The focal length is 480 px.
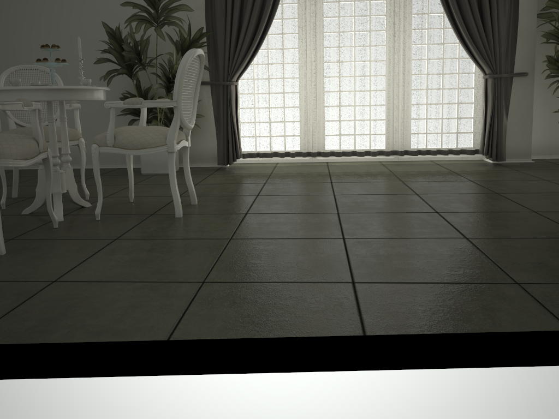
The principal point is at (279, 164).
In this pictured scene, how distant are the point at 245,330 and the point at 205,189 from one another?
2611mm

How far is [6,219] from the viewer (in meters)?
3.10

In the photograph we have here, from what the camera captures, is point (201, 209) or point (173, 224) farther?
point (201, 209)

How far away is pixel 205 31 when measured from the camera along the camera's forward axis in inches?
212

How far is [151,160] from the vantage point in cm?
501

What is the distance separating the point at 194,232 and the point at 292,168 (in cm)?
267

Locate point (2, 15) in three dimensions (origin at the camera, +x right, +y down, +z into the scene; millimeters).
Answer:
(-3179, -1711, 5531)

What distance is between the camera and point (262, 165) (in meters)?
5.60

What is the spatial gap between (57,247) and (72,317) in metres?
0.93

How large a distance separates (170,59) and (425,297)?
387 cm

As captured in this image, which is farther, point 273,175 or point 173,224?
point 273,175

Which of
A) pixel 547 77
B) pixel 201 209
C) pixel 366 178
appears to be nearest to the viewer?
pixel 201 209

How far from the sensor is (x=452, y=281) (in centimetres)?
185

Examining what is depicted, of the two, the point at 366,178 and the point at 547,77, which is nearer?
the point at 366,178

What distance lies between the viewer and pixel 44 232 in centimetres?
273

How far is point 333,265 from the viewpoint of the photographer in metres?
2.06

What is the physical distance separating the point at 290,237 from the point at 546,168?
343 cm

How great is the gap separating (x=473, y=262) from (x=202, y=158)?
393cm

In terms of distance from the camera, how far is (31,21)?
18.1ft

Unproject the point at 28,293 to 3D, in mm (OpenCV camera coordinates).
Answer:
(-953, 492, 1832)

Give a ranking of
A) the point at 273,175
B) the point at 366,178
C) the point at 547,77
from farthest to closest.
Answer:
1. the point at 547,77
2. the point at 273,175
3. the point at 366,178

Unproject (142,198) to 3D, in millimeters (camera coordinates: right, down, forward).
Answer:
(-1051, 264, 3704)

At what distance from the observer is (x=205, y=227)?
9.05ft
